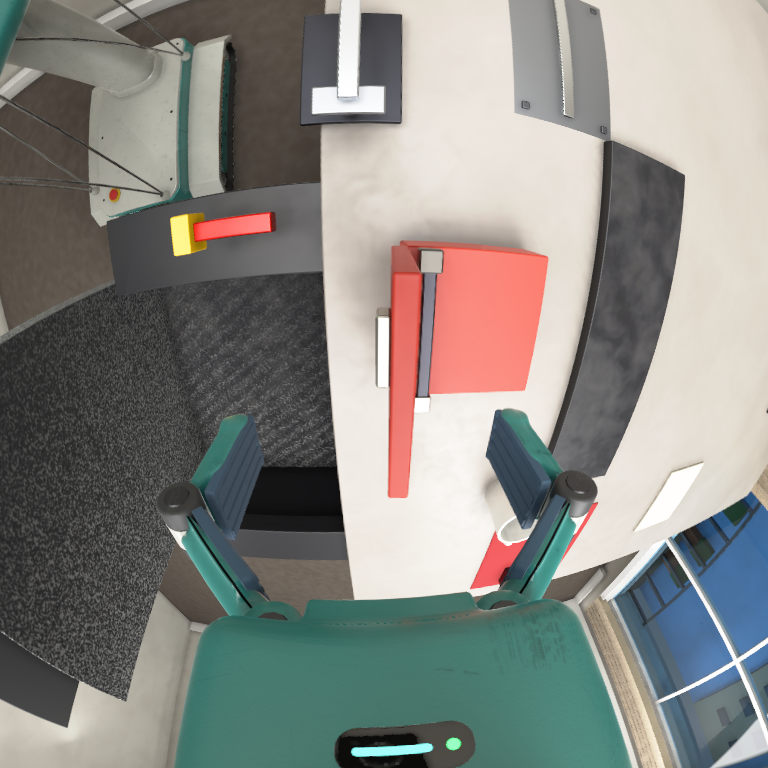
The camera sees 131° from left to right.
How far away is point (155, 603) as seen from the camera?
198.7cm

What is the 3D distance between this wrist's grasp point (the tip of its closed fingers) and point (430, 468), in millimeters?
367

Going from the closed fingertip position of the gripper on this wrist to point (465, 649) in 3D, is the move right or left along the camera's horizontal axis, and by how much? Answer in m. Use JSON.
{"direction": "right", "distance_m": 0.016}

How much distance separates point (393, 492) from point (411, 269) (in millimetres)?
143

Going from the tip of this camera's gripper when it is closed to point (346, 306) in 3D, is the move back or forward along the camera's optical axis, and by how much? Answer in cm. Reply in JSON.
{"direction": "forward", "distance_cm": 22.1}

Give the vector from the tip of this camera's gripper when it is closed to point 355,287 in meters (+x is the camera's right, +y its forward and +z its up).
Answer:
(-0.027, 0.212, 0.124)

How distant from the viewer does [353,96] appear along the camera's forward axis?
0.18m

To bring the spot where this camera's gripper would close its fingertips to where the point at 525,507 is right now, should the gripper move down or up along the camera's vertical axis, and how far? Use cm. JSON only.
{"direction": "down", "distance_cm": 2.0}

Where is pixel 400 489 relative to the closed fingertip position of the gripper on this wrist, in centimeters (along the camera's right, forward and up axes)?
(1.5, 8.3, -4.9)

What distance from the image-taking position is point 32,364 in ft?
0.73

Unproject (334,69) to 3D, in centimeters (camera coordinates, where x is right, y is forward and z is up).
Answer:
(-4.8, 22.3, 30.7)

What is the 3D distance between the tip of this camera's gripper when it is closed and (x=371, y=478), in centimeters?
36.6

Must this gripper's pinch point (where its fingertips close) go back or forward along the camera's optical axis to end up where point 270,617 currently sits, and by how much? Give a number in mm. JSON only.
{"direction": "back", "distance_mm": 81}

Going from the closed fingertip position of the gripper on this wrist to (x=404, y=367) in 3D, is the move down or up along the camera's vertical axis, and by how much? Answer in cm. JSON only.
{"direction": "up", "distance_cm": 3.0}

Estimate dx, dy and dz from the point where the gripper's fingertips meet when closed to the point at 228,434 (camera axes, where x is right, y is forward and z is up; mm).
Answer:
(-53, -23, 3)

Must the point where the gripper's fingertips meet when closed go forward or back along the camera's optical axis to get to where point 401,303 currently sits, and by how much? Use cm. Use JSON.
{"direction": "forward", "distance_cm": 2.3}

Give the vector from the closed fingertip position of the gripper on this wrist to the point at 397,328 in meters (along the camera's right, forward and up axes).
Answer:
(0.010, 0.029, 0.049)

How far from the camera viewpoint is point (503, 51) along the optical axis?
0.715 ft
